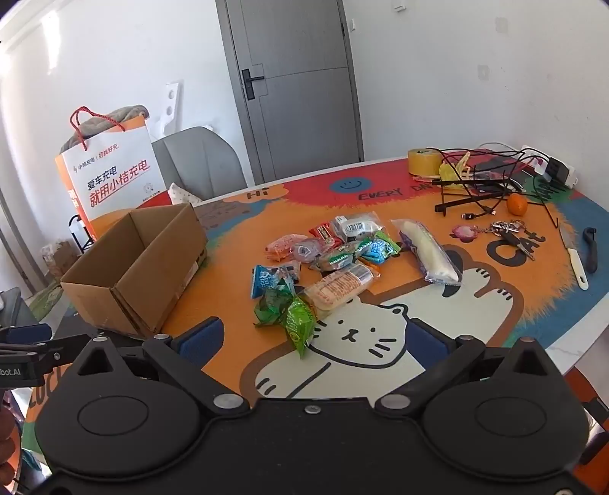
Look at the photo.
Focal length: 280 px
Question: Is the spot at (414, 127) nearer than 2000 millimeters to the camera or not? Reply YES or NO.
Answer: YES

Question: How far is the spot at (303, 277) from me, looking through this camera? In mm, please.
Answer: 382 millimeters

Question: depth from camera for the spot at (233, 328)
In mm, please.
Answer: 325 millimeters

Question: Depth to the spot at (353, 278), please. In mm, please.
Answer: 328 millimeters

